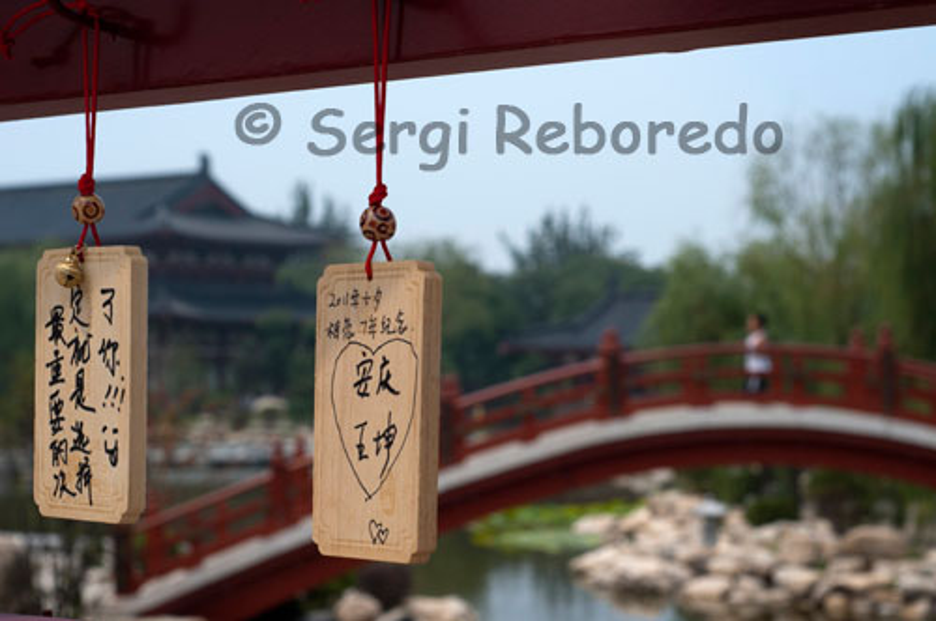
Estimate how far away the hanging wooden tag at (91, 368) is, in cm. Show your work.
Edge pixels: (91, 246), (89, 521)
Real span ≈ 28.6 cm
Span in the image = √((91 − 89)² + (521 − 246)²) = 275 px
Focal length ≈ 1040 px
Depth = focal length × real span ÷ span in the image = 1040 × 28.6 ÷ 275 = 108.2 cm
